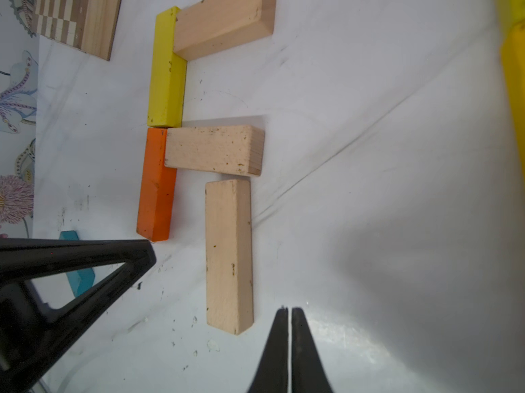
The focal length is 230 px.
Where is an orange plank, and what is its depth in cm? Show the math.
Pixel: (158, 178)
Edges: (141, 183), (174, 187)
Span in pixels = sqrt((174 - 141)^2 + (187 - 183)^2) = 33 px
True span ≈ 2.8 cm
Distance from the camera = focal length * true span / span in pixels = 230 * 2.8 / 33 = 19.5 cm
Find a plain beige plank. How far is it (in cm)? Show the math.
Pixel: (228, 213)
Edges: (206, 257), (252, 256)
Span in pixels = sqrt((252 - 206)^2 + (257 - 256)^2) = 46 px
True span ≈ 3.0 cm
Distance from the camera = focal length * true span / span in pixels = 230 * 3.0 / 46 = 15.0 cm
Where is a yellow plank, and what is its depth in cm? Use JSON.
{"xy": [169, 65], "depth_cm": 18.1}
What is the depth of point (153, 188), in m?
0.19
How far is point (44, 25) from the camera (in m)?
0.32
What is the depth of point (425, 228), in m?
0.10
